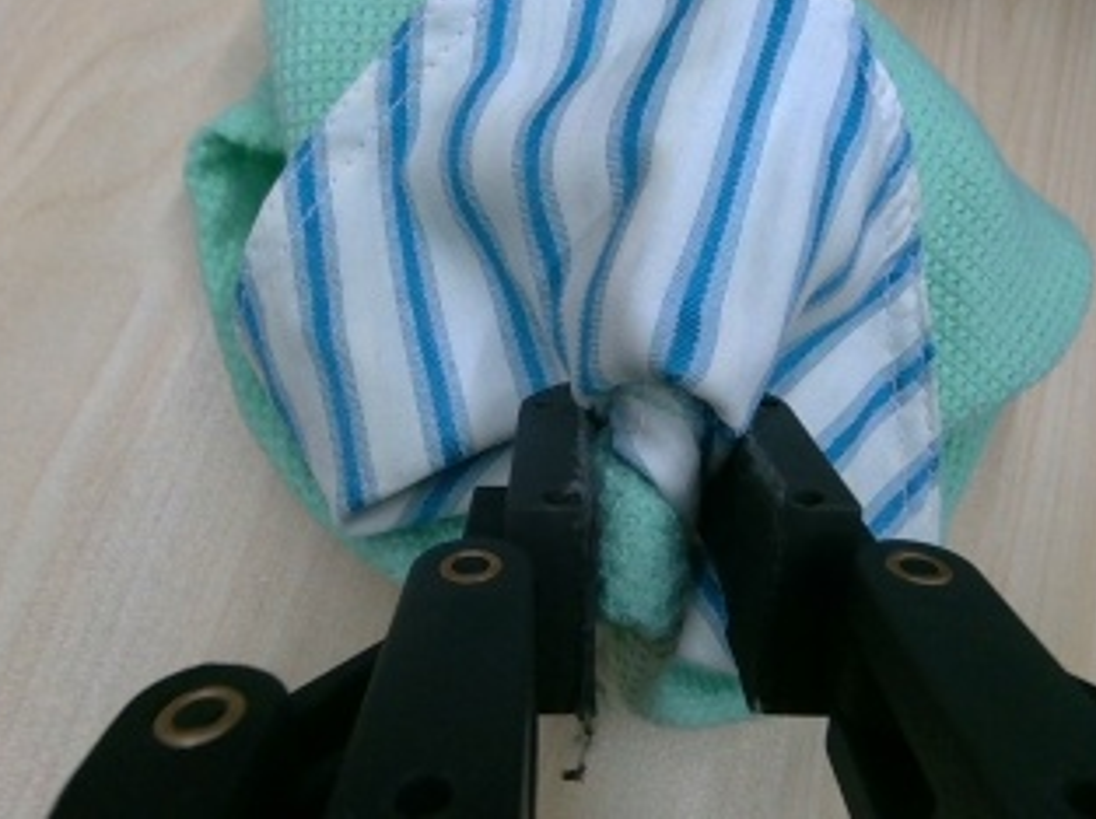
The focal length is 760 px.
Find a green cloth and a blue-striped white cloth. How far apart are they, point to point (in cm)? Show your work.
Green cloth: at (1006, 250), depth ≈ 11.8 cm
Blue-striped white cloth: at (593, 197), depth ≈ 9.2 cm
Offset in the image plane ≈ 6.5 cm
Depth offset = 11.8 − 9.2 = 2.6 cm
Total distance = √(offset in the image plane² + depth offset²) = √(6.5² + 2.6²) = 7.0 cm
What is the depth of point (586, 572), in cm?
7.8
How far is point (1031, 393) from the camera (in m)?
0.166
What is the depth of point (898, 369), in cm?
10.2
